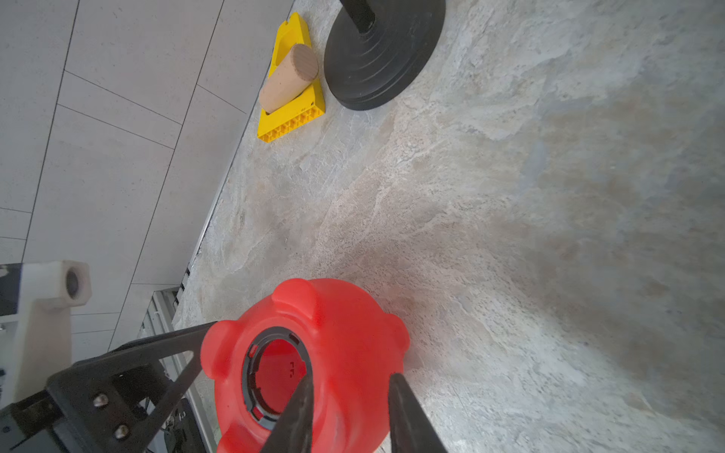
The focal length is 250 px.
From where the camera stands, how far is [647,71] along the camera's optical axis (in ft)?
0.434

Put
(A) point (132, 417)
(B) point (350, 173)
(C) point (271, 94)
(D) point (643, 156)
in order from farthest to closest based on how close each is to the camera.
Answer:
(C) point (271, 94) → (B) point (350, 173) → (A) point (132, 417) → (D) point (643, 156)

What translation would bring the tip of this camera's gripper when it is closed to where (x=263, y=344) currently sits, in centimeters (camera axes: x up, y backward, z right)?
(-0.2, -4.2, -4.8)

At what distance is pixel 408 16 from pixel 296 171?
168mm

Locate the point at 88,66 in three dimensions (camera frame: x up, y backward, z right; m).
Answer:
(0.197, -0.308, -0.317)

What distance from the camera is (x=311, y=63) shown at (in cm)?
24.2

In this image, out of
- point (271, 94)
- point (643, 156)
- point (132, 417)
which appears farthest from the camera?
point (271, 94)

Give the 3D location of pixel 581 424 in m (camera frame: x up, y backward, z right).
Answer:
(-0.088, -0.130, 0.118)

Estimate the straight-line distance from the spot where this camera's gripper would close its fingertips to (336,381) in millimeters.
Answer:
19

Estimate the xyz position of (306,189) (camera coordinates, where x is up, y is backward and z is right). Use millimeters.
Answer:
(51, -278, -49)

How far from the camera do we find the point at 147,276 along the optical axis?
46.8 cm

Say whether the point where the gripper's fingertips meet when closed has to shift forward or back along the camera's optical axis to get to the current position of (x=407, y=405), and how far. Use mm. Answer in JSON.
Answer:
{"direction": "back", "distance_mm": 19}

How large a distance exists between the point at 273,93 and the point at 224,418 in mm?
272

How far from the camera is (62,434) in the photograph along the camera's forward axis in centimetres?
13.6

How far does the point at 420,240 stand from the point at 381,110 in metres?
0.119

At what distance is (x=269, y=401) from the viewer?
0.134m

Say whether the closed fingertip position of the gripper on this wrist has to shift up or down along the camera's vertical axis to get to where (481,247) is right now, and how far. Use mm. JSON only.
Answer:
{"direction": "up", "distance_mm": 46}

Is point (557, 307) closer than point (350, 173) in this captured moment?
Yes

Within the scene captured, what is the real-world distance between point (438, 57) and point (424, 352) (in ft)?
0.700

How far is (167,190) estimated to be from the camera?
42.2 centimetres

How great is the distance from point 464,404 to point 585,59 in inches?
8.11

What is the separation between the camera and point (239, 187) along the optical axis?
1.182 ft

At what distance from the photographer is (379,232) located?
0.216m

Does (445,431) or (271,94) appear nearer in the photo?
(445,431)

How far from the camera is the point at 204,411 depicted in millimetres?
339

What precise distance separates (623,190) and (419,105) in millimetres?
140

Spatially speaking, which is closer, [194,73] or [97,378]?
[97,378]
